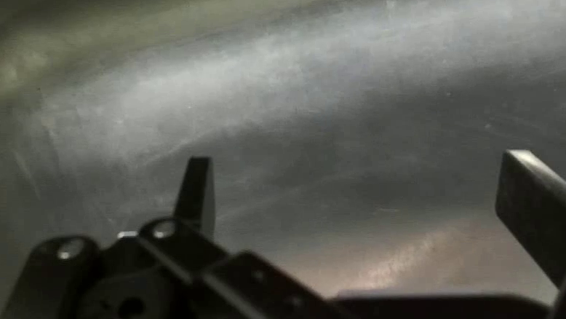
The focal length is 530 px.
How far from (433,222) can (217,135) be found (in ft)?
0.35

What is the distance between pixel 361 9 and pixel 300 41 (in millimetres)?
29

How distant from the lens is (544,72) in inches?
8.89

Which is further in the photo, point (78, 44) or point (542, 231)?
point (78, 44)

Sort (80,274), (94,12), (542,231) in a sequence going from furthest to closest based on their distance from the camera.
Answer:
(94,12)
(542,231)
(80,274)

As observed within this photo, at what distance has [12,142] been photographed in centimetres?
23.3

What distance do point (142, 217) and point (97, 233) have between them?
0.02m

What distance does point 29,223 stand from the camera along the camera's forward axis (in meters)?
0.24

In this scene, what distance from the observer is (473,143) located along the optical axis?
0.779 feet

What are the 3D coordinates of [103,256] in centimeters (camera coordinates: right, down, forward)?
(-3.8, 2.0, 11.3)

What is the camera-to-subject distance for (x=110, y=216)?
0.25 m

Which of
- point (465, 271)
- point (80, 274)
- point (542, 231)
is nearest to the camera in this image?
point (80, 274)

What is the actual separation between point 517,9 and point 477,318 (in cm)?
16.6

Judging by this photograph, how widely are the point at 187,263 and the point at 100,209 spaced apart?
16.3cm

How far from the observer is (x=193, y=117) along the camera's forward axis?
9.44 inches

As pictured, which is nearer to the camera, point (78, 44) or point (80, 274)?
point (80, 274)

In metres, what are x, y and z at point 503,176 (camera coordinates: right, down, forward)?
(0.065, 0.005, 0.162)

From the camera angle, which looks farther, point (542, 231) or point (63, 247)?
point (542, 231)

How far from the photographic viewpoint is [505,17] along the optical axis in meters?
0.22

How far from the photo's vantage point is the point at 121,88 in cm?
23.6

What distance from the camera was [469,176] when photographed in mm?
242

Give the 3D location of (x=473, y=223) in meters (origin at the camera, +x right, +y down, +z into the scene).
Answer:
(0.085, 0.029, 0.248)
